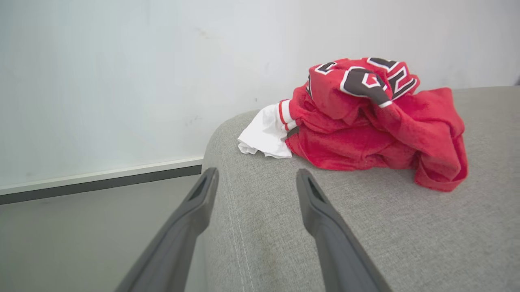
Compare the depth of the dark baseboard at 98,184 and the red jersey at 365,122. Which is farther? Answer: The dark baseboard
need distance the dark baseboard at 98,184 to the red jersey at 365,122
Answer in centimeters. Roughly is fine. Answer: 75 cm
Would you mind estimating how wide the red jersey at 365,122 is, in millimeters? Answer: 93 mm
